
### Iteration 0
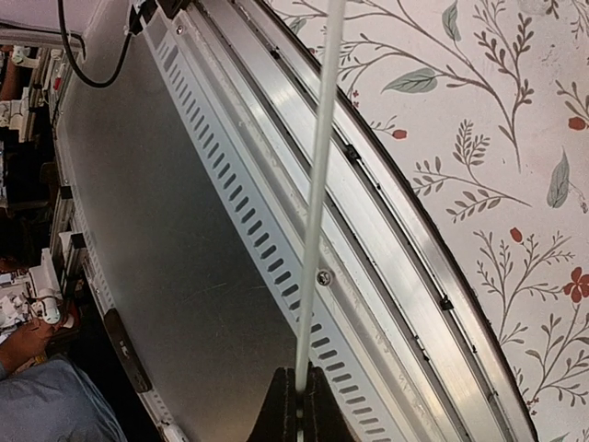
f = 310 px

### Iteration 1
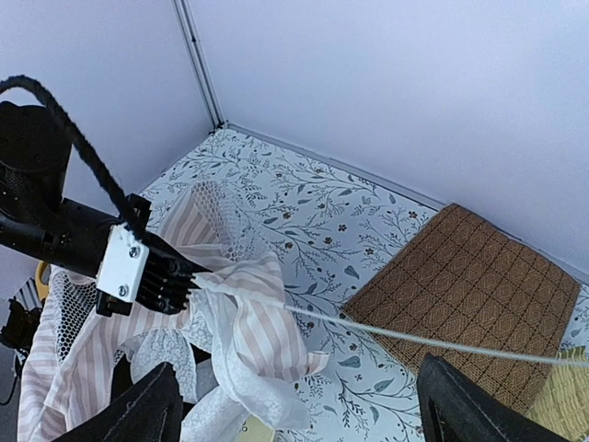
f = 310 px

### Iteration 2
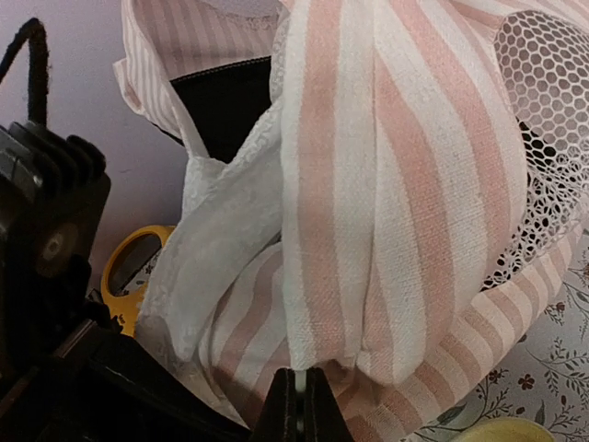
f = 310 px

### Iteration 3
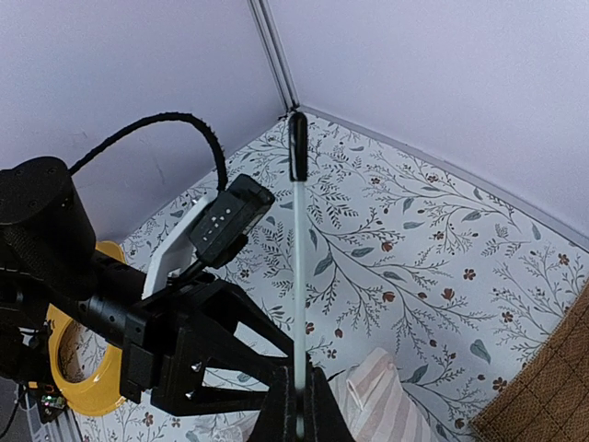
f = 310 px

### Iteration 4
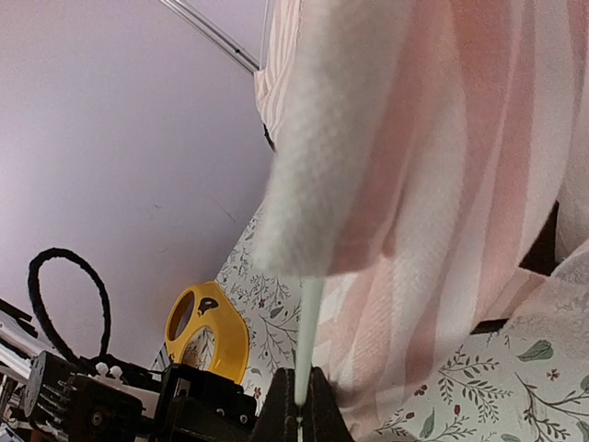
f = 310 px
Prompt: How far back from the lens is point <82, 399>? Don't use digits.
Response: Ten centimetres.

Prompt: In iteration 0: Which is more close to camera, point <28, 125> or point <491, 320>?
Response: Point <491, 320>.

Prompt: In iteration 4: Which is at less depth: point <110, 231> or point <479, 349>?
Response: Point <479, 349>.

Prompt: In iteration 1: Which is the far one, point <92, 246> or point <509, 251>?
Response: Point <509, 251>.

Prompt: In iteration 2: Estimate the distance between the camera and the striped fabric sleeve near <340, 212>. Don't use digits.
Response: Nine centimetres.

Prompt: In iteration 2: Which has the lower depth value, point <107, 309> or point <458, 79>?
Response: Point <458, 79>.

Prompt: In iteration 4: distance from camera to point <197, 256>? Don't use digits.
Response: Seventy-eight centimetres.

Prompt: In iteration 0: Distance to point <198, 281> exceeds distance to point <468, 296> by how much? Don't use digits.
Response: Thirteen centimetres.

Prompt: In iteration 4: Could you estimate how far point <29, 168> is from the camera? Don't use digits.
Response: Fifty-three centimetres.

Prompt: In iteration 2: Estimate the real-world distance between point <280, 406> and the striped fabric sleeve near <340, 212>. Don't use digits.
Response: Six centimetres.

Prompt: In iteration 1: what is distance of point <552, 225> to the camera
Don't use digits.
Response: Forty-six centimetres.

